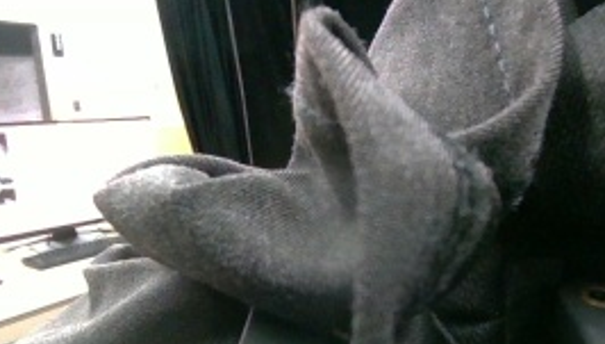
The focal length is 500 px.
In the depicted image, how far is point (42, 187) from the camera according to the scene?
1708 millimetres

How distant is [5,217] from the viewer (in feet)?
5.36

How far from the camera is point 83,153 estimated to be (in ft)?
5.90

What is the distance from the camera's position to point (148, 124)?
77.56 inches

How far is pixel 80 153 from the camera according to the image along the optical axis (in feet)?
5.87

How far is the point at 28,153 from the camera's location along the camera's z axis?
1.68m

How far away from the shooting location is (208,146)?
2.33 metres

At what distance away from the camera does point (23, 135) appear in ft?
5.47
